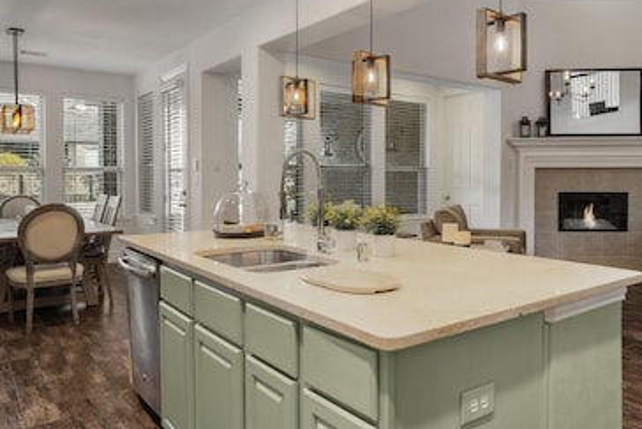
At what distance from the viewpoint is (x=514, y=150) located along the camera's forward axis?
21.4ft

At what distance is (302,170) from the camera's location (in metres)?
5.87

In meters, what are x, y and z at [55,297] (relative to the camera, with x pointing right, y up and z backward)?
(-2.31, -0.72, -5.34)

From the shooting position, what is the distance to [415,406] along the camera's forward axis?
1311 millimetres

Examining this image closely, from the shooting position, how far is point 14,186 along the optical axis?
24.5 ft

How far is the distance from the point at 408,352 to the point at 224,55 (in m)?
4.57

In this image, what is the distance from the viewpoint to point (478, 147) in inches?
271

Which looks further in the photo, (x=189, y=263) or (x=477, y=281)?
(x=189, y=263)

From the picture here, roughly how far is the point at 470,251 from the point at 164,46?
4962 millimetres

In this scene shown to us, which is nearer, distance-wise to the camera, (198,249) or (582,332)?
(582,332)

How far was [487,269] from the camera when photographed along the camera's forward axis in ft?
6.50

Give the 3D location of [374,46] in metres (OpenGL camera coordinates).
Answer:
(0.54, 1.66, -5.40)

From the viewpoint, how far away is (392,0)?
131 inches

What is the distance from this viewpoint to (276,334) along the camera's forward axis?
1660 millimetres

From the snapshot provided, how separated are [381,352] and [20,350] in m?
3.65

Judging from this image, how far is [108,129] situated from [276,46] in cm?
424

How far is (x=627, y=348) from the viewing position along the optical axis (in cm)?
361

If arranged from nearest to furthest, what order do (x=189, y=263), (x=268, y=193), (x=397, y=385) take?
1. (x=397, y=385)
2. (x=189, y=263)
3. (x=268, y=193)

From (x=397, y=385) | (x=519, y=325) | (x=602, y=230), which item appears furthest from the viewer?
(x=602, y=230)

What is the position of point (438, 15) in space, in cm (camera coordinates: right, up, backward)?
(126, 213, -573)

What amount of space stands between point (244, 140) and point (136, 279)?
2293mm

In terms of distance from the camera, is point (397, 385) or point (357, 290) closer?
point (397, 385)

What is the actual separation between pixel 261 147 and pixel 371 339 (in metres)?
3.69
